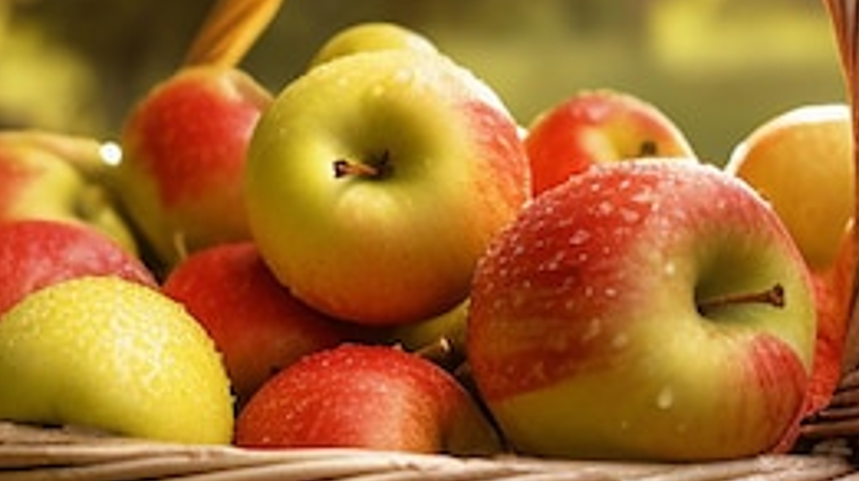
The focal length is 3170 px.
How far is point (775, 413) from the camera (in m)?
0.728
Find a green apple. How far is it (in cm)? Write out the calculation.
Position in the image: (643, 317)
Endpoints: (468, 324), (814, 314)
Size in the image = √((814 - 468)² + (324 - 314)²) = 346 px
True size ≈ 7.9 cm
Distance from the camera = focal length · true size / size in the image = 3170 · 7.9 / 346 = 72.4 cm
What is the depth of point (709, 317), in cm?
73.8
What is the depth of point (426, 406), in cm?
75.7
